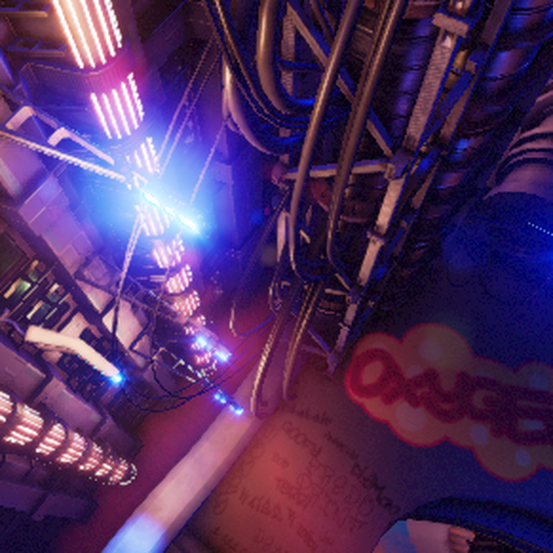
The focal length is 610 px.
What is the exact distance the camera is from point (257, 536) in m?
19.3

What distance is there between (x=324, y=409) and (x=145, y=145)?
43.7ft

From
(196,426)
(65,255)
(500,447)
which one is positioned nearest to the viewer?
(65,255)

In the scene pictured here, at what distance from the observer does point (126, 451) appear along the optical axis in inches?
824

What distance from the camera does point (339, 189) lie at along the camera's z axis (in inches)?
312

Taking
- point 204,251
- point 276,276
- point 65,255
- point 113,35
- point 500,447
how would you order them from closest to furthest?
point 113,35
point 65,255
point 276,276
point 204,251
point 500,447

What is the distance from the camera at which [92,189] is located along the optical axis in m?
10.5

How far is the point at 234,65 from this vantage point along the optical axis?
471cm

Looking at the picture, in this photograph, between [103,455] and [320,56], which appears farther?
[103,455]

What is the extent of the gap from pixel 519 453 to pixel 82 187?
52.4ft

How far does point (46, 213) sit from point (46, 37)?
112 inches

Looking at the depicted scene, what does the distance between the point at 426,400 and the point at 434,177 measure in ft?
33.2

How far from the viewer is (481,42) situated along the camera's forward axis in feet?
29.9

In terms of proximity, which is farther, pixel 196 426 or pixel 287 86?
pixel 196 426

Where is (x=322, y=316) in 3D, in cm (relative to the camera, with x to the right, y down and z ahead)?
(102, 93, 1665)

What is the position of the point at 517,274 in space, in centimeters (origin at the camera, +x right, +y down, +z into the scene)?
(786, -28, 2258)

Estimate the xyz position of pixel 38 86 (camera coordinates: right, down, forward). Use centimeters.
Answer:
(-336, -269, 789)

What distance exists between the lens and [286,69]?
7780 mm

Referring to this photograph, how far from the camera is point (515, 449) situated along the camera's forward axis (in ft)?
67.2

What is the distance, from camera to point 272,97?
6.43 metres

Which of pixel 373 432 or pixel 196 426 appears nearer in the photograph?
pixel 373 432

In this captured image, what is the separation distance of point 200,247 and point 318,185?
7.74 meters

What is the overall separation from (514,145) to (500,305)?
209 inches
